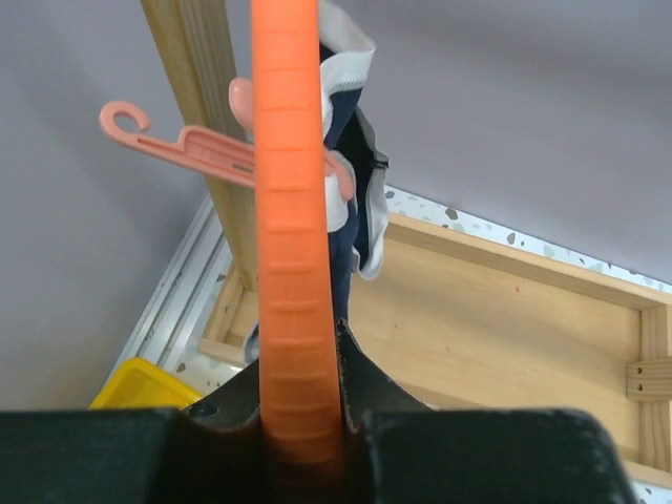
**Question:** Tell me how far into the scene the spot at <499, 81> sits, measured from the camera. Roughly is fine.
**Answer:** About 40 cm.

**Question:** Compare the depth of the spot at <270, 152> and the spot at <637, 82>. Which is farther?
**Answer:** The spot at <637, 82>.

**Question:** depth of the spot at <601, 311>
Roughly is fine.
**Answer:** About 57 cm.

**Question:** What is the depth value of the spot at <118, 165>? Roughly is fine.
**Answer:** About 41 cm.

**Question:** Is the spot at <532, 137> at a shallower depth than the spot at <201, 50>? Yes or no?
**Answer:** No.

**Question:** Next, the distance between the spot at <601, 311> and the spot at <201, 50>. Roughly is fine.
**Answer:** About 60 cm.

